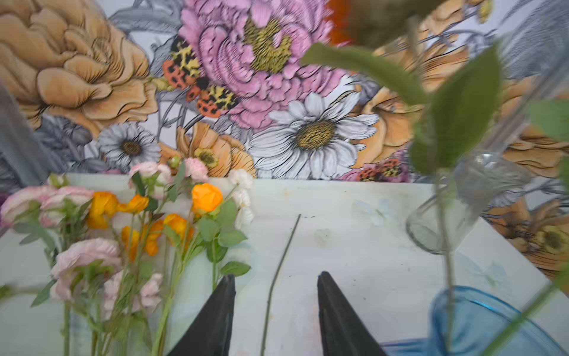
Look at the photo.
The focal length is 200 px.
**Question:** If they were exactly equal in size, which would fill more of the frame: the pink bloom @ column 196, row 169 or the blue vase?
**Answer:** the blue vase

**Question:** Looking at a see-through print of this image from behind, is the pink bloom to the left or right of the blue vase?
**Answer:** right

**Question:** Which direction in the camera image, right or left, would you advise sending the gripper so it ends up nearer the pink bloom?
**Answer:** left

**Question:** For 'the gripper does not have the blue vase on its ___ side' to be accurate in the camera view, which word goes in the blank, right or left?
**Answer:** left

**Question:** Would it be correct to say the blue vase sits farther from the lens than the pink bloom?
**Answer:** no

